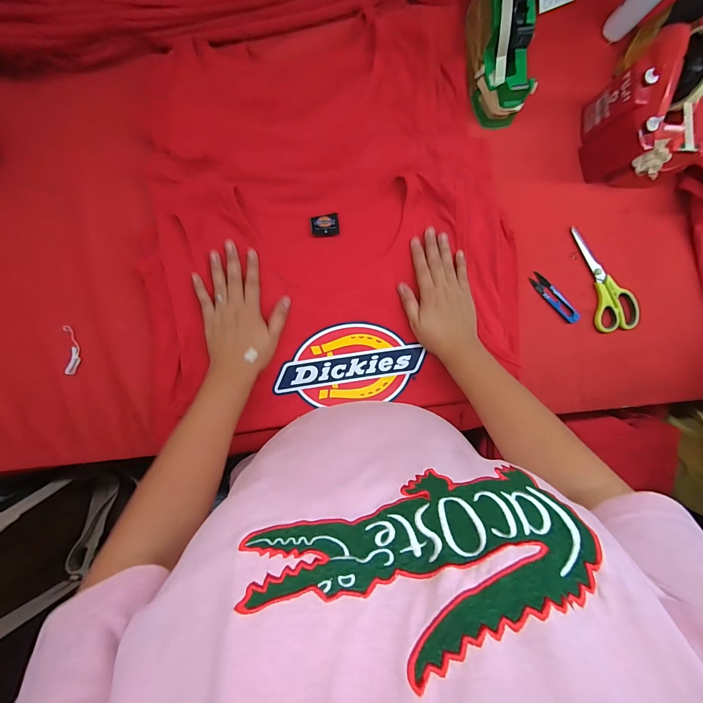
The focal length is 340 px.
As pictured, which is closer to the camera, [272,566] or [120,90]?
[272,566]

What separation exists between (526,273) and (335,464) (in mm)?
459

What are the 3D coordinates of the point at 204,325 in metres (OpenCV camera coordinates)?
(-0.215, -0.038, 0.496)

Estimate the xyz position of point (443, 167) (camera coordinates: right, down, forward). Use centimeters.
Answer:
(13.3, -26.8, 49.5)

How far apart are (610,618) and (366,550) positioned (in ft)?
0.403

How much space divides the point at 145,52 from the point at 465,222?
1.629 ft

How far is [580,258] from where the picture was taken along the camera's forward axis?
55.0 cm

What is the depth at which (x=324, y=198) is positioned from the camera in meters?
0.501

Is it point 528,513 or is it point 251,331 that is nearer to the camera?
point 528,513

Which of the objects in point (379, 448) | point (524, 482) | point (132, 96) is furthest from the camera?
point (132, 96)

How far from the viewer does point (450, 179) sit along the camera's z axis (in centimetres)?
49.2

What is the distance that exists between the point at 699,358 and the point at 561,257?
30.2 cm

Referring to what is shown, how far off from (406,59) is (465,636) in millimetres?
639

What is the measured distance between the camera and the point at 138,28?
44.7 cm

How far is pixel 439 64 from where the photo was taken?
480 millimetres

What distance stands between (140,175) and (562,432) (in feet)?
2.049

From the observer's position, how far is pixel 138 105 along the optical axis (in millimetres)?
465

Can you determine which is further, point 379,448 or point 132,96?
point 132,96

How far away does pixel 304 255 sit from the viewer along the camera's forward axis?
0.511m

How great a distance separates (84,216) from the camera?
468mm

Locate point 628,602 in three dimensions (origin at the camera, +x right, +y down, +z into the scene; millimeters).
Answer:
(138, 125, 170)

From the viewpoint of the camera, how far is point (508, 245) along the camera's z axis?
517mm

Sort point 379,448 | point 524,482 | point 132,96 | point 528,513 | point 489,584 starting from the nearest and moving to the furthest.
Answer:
point 489,584 → point 528,513 → point 524,482 → point 379,448 → point 132,96
